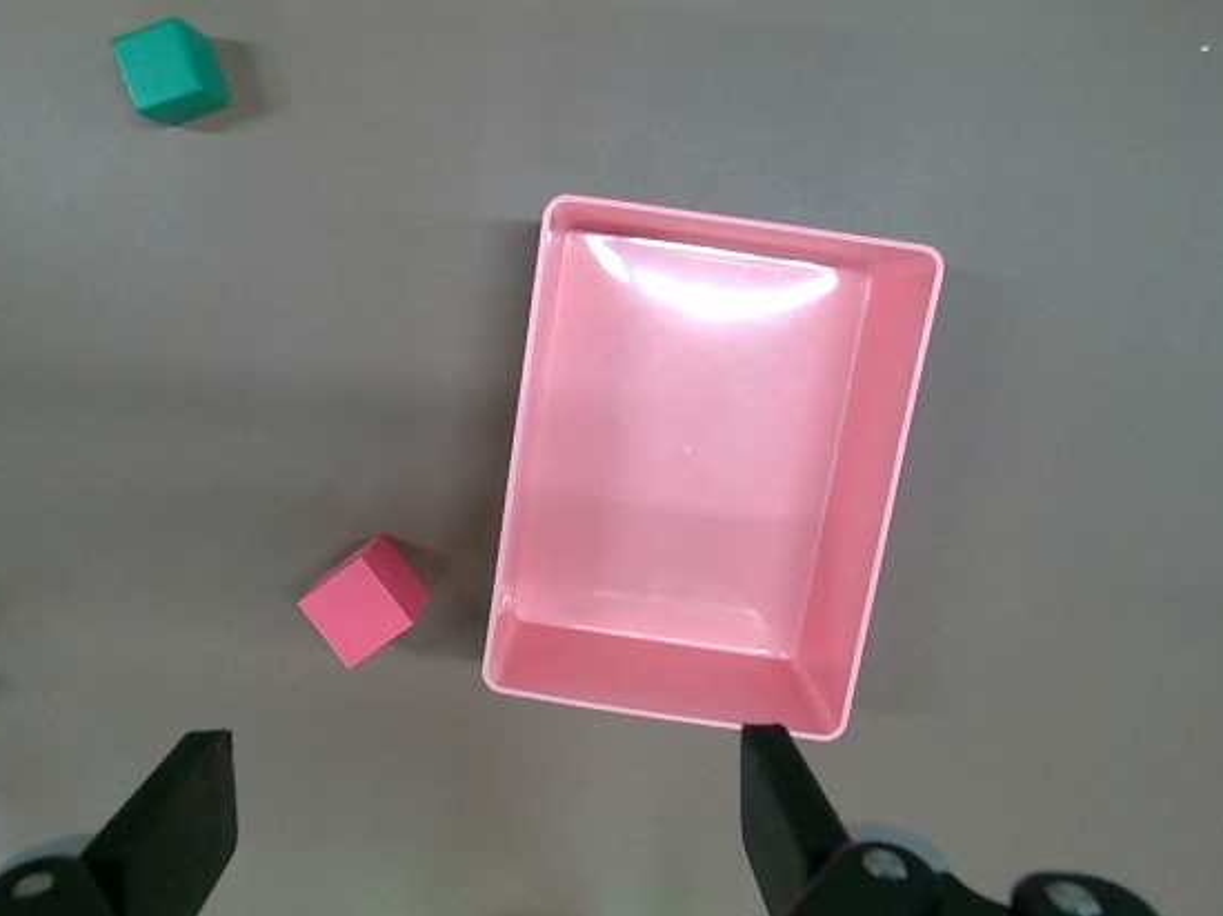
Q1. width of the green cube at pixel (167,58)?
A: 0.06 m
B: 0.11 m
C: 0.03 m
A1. A

